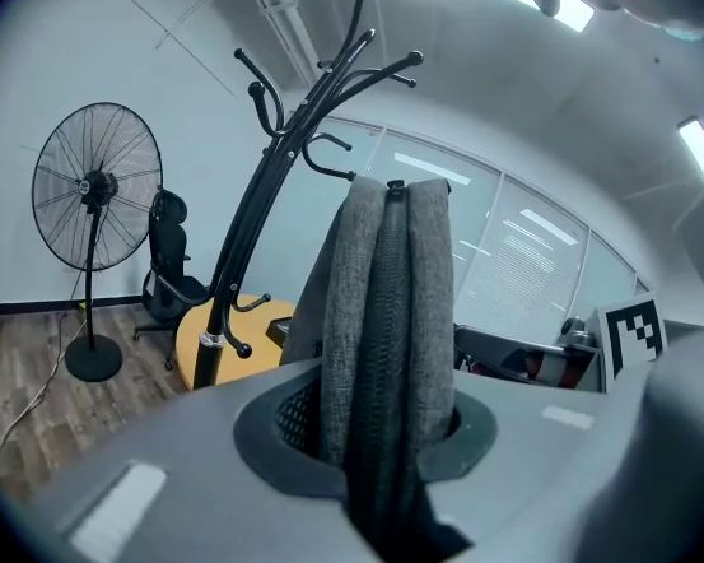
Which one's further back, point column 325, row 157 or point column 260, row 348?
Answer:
point column 325, row 157
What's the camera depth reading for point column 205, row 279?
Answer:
1.70 m
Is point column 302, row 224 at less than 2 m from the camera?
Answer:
yes
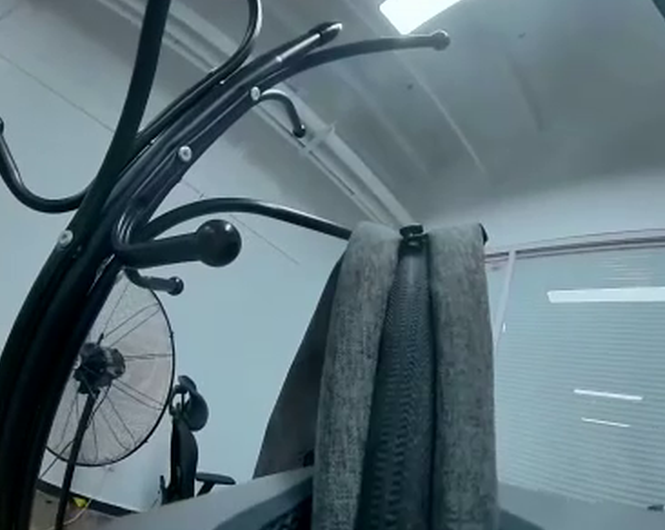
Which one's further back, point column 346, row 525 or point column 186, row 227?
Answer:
point column 186, row 227
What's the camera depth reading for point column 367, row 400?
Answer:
0.07 m
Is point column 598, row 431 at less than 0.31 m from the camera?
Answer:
no
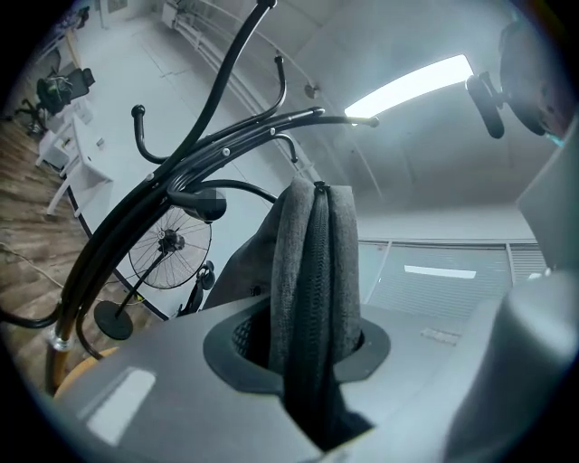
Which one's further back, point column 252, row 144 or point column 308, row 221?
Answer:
point column 252, row 144
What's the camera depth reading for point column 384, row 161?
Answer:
1.49 m
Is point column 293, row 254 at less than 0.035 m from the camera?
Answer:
no
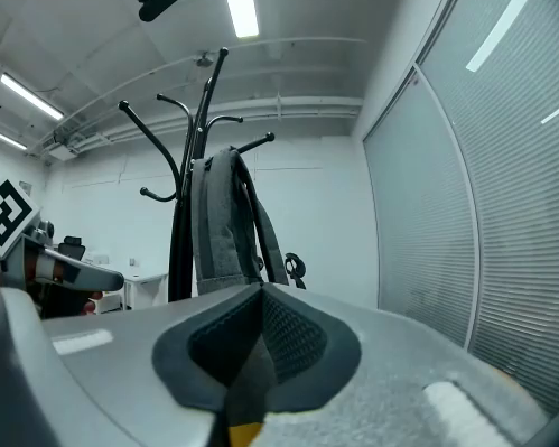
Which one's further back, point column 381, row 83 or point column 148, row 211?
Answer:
point column 148, row 211
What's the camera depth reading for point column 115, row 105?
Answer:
1.65 m
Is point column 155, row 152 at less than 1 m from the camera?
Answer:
no
